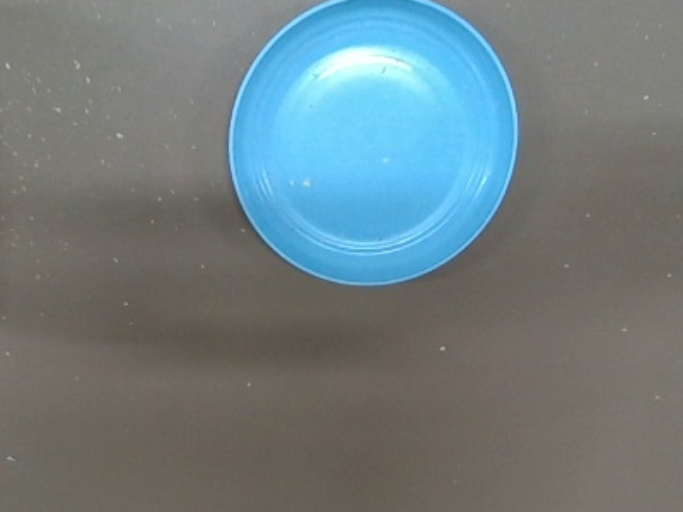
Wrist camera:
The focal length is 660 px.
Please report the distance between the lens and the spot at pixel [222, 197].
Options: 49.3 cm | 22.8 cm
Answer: 49.3 cm
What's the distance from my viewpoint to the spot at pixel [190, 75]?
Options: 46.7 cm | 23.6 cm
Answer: 46.7 cm
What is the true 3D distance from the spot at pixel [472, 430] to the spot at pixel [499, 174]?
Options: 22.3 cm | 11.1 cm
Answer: 22.3 cm
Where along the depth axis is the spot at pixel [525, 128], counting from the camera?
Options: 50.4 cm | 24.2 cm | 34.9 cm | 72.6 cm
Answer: 50.4 cm
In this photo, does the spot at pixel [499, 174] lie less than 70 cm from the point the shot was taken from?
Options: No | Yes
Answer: Yes
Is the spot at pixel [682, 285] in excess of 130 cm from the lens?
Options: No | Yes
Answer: No
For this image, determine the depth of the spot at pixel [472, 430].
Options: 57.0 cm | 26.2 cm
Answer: 57.0 cm
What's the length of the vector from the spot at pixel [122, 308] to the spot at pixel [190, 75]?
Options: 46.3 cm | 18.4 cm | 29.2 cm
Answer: 18.4 cm
